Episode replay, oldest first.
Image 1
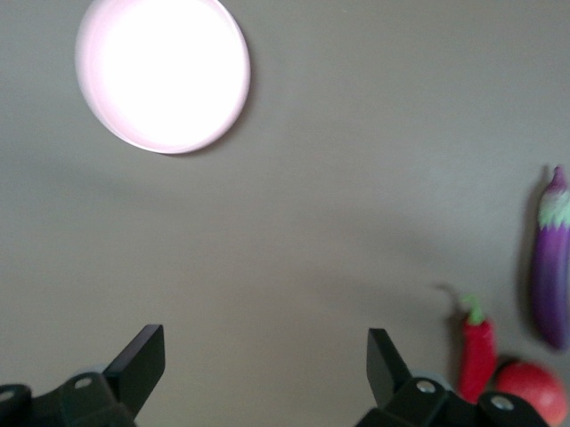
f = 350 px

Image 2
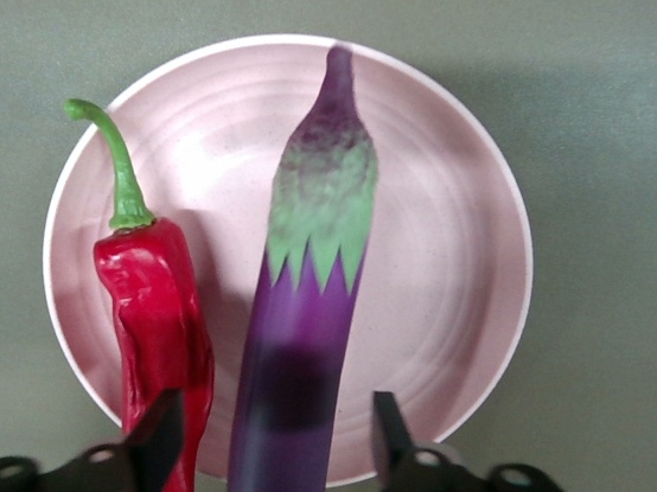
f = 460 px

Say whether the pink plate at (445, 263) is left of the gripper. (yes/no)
No
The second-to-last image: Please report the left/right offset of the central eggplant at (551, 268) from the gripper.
Right 34.8 cm
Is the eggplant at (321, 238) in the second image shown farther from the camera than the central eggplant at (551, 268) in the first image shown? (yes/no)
No
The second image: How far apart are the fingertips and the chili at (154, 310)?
~6.2 cm
